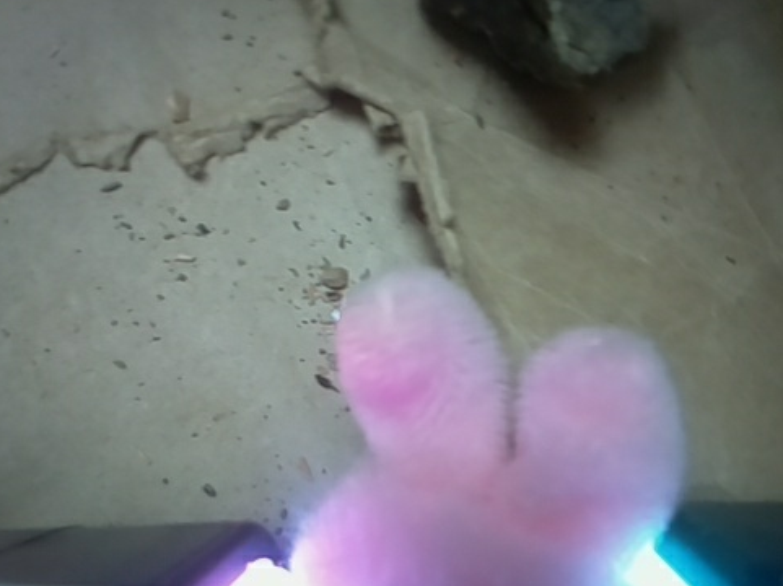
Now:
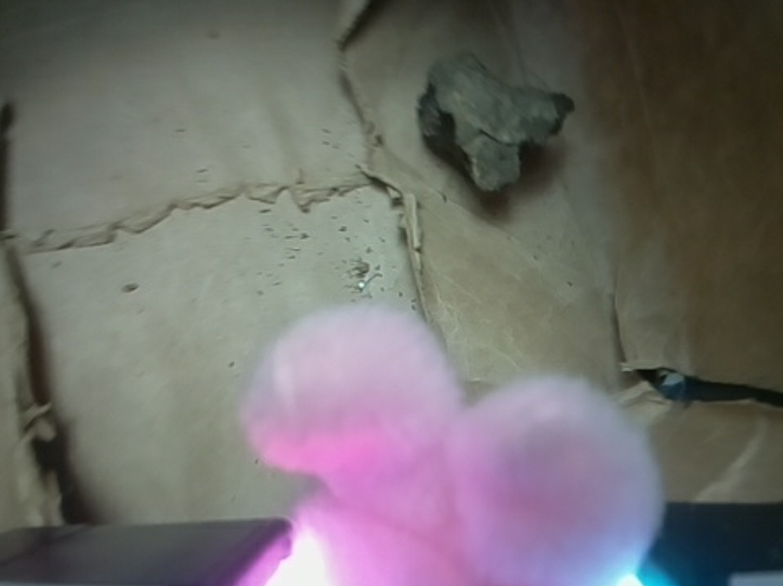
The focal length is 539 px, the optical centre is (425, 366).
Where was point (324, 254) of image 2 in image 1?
[252, 263]
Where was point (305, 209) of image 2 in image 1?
[197, 173]
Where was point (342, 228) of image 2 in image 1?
[282, 204]
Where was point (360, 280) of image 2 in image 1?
[333, 307]
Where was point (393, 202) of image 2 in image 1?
[380, 138]
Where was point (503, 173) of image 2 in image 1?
[616, 42]
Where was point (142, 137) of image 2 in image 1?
out of view
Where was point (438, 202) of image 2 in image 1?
[470, 130]
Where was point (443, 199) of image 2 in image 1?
[478, 124]
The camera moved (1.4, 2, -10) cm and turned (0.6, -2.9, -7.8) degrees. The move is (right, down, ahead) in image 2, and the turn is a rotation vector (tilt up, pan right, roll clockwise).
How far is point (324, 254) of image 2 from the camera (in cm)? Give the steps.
In image 1: (252, 263)
Lens distortion: small
Without the rotation = (252, 263) rotated by (-0.6, 2.9, 7.8) degrees = (297, 250)
Disparity in x = 297 - 324 = -27 px
Pixels from centre = 297 - 425 = -128 px
Depth = (focal length × move right - pixels from centre × move ahead) / disparity = (539 × 1.4 - (-128) × (-10)) / (-27) = (754.6 - 1280) / (-27) = -525.4 / (-27) = 19.5 cm
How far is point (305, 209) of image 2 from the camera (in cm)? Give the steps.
In image 1: (197, 173)
Lens distortion: small
Without the rotation = (197, 173) rotated by (-0.6, 2.9, 7.8) degrees = (256, 156)
Disparity in y = 156 - 209 = -53 px
Pixels from centre = 156 - 366 = -210 px
Depth = (focal length × move down - pixels from centre × move ahead) / disparity = (539 × 2 - (-210) × (-10)) / (-53) = (1078 - 2100) / (-53) = -1022 / (-53) = 19.3 cm
